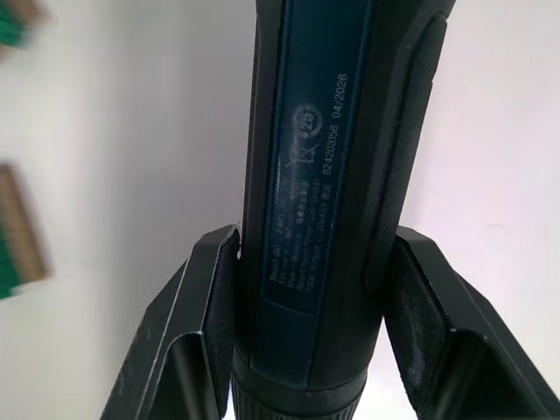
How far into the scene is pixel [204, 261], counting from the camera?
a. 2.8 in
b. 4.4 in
a
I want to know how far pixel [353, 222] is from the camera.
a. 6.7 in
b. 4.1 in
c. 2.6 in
c
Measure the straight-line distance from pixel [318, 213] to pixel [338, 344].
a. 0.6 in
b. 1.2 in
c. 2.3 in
b
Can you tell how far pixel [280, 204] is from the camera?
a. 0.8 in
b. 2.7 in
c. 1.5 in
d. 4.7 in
b
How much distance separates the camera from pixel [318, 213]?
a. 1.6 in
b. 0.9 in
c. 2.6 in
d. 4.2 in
c
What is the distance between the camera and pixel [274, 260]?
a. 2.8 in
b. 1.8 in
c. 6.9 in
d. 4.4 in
a
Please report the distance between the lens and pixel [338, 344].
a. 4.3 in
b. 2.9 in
b
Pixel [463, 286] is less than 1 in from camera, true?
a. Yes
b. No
b
